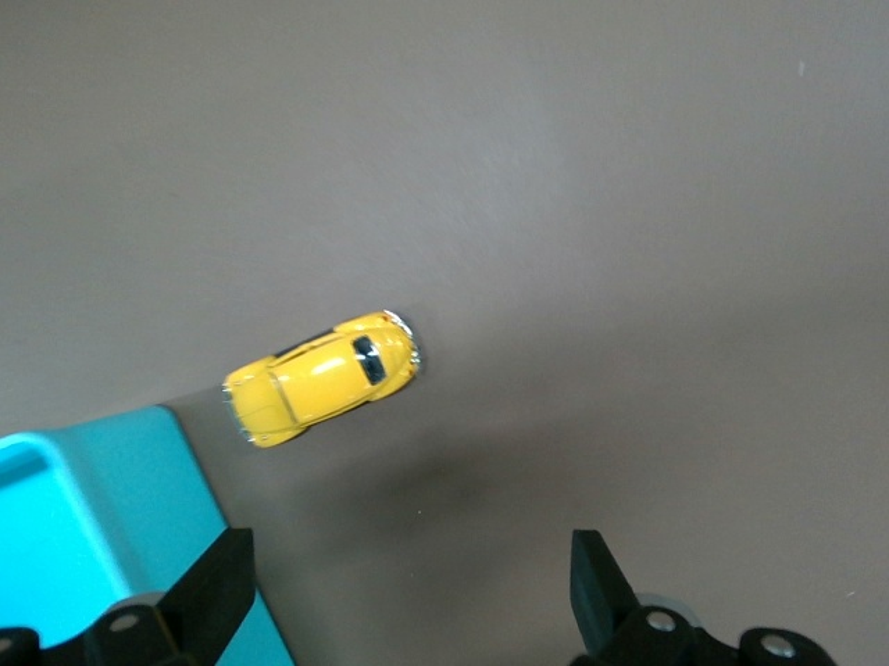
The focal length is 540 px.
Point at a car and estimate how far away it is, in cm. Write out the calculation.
Location: (359, 361)
Endpoints: (235, 417), (413, 337)
Span in pixels = √((413 − 235)² + (417 − 337)²) = 195 px
True span ≈ 10.6 cm
Distance from the camera = focal length × true span ÷ span in pixels = 540 × 10.6 ÷ 195 = 29.4 cm
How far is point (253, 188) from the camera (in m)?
0.298
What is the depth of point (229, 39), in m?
0.290
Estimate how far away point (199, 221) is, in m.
0.300
